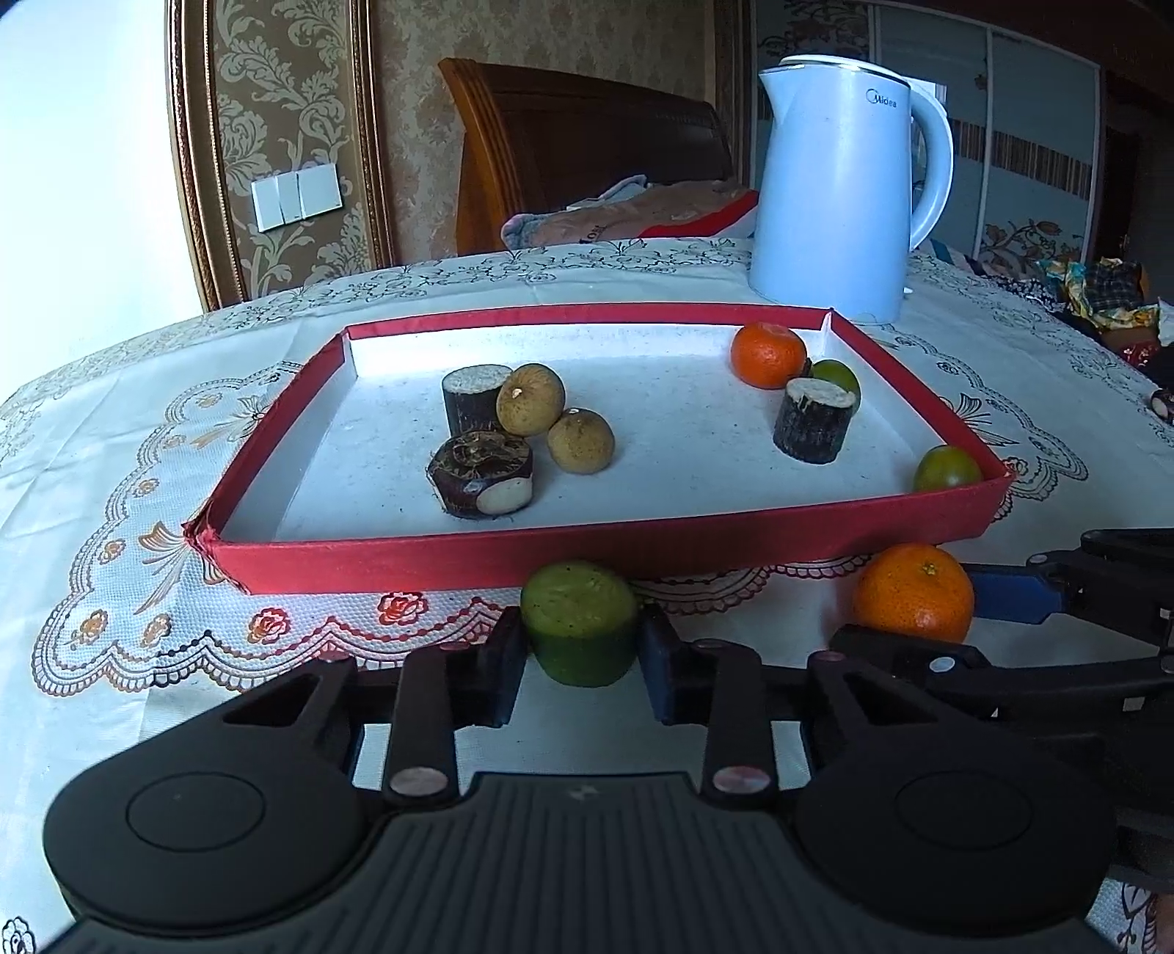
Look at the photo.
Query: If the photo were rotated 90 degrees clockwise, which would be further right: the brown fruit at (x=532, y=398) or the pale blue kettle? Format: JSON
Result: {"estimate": "the pale blue kettle"}
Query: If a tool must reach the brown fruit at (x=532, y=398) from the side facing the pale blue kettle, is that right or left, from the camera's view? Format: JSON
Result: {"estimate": "right"}
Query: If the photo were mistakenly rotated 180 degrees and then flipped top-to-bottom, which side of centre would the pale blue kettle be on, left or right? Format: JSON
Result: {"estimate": "left"}
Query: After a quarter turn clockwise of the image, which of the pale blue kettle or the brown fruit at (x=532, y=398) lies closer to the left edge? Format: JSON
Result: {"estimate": "the brown fruit"}
